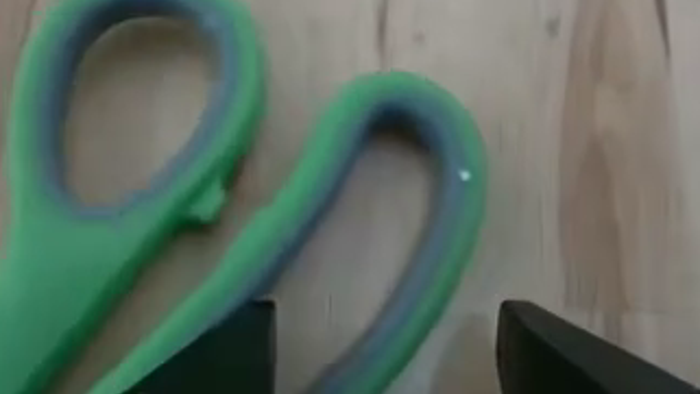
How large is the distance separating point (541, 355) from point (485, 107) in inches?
1.96

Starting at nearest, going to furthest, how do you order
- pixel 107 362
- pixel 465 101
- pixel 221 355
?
pixel 221 355
pixel 107 362
pixel 465 101

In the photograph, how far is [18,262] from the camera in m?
0.10

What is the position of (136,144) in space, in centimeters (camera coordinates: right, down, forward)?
(-3.4, -0.8, 11.2)

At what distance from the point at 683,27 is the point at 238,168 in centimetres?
8.8

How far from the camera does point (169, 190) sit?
0.10 meters

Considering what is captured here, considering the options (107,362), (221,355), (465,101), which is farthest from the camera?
(465,101)

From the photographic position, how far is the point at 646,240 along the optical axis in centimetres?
12.1

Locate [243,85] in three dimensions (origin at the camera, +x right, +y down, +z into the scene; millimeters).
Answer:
(-17, -18, 113)

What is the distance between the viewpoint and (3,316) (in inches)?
3.82

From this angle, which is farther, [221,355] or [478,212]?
[478,212]

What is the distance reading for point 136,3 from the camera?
4.54 inches

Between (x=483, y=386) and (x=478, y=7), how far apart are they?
2.64 inches

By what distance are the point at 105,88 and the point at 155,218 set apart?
0.03 m

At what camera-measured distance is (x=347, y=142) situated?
4.49 inches

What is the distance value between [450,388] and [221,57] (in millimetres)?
64

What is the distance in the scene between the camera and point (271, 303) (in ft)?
0.34

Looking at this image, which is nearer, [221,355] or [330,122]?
[221,355]

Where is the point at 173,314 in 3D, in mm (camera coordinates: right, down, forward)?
(-26, 17, 103)

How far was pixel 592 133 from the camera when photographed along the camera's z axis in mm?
126

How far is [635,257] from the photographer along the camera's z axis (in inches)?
4.73

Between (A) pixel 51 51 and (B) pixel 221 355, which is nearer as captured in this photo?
(B) pixel 221 355
